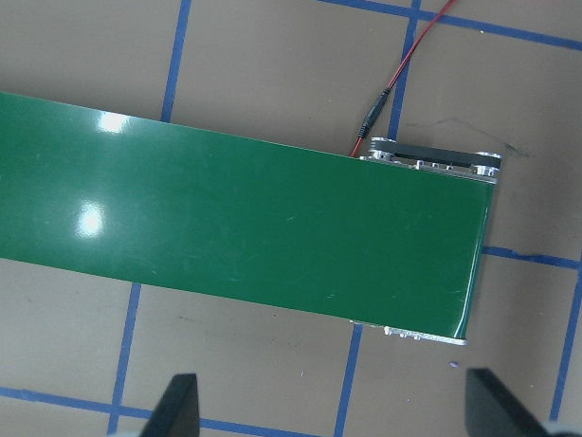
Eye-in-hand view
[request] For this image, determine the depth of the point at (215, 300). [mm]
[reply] 476 mm
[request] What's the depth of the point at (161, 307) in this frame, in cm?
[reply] 47.5 cm
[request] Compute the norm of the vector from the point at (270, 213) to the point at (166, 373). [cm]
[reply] 22.0 cm
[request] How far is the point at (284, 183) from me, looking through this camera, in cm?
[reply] 40.7 cm
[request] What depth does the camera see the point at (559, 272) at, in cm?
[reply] 48.4 cm
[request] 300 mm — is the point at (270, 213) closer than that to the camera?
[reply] no
